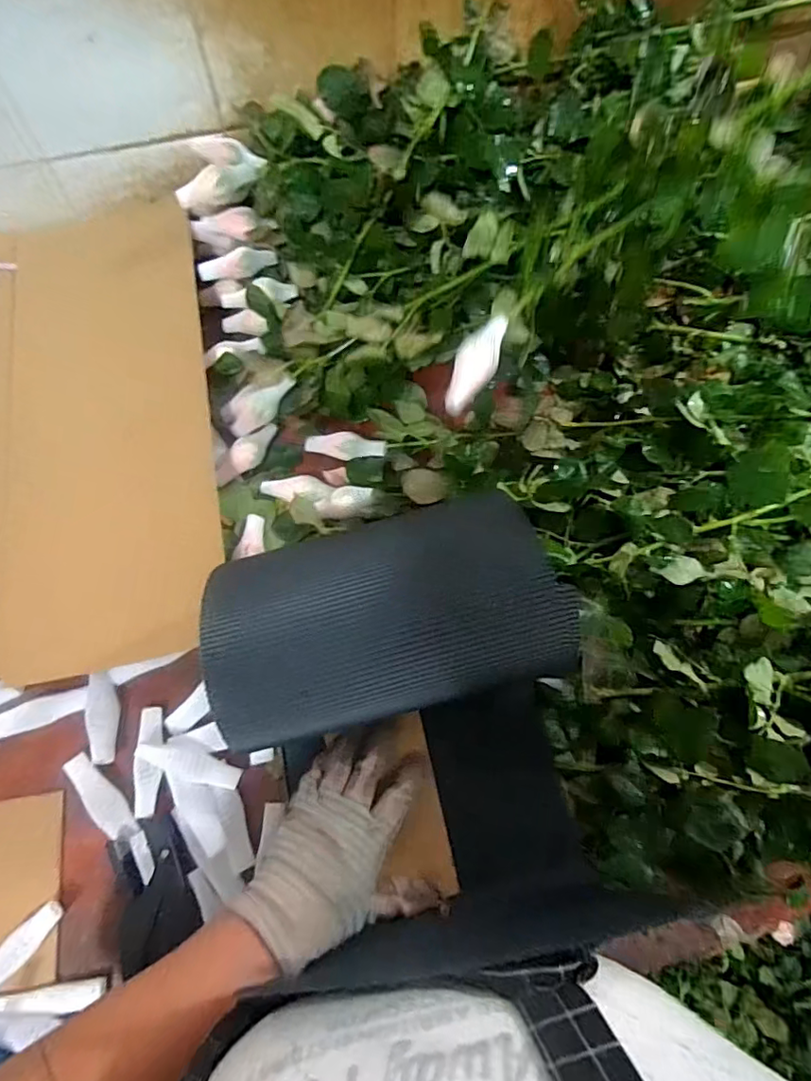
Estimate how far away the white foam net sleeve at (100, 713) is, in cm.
49.0
